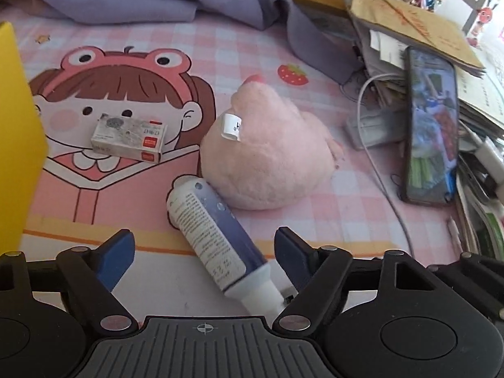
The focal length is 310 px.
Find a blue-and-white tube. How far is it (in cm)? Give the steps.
Position in the image: (219, 239)
Edge pixels: (203, 266), (247, 233)
Apparent size = √((247 - 203)² + (266 - 233)²) = 55 px
Real size ≈ 3.2 cm
Depth = focal length × real size / apparent size = 310 × 3.2 / 55 = 18.0 cm
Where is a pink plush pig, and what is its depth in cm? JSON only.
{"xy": [266, 156], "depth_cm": 16.9}
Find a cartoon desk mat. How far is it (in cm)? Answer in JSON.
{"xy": [287, 49], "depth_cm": 36.0}
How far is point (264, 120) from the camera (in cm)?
17.0
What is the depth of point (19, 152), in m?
0.170
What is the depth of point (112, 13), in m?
0.323
